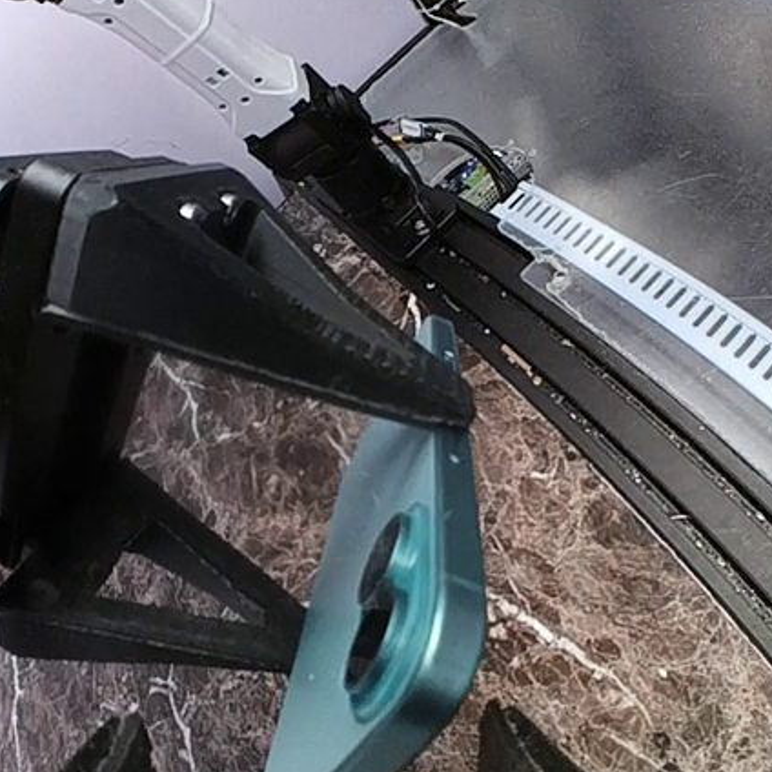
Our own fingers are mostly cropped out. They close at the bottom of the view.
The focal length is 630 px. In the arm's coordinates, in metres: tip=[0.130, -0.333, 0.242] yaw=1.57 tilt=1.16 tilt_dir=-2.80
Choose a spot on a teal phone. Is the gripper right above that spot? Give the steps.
Teal phone: pixel (394, 630)
Going straight down, the gripper lands at: (315, 745)
Error right in the image: about 0.025 m
Error up in the image: about 0.012 m
Image right, in the arm's axes = (cos(yaw), sin(yaw)) = (cos(1.57), sin(1.57)) = (0.001, 1.000)
Image up, in the arm's axes = (-sin(yaw), cos(yaw)) = (-1.000, 0.001)
Move = error right * image right + error up * image up = 0.025 * (0.001, 1.000) + 0.012 * (-1.000, 0.001) = (-0.012, 0.025) m
Target = tip + move = (0.130, -0.333) + (-0.012, 0.025) = (0.118, -0.308) m
Distance to move = sqrt((-0.012)^2 + 0.025^2) = 0.028 m
Lined up (within 0.02 m)? 0.028 >= 0.02, so no
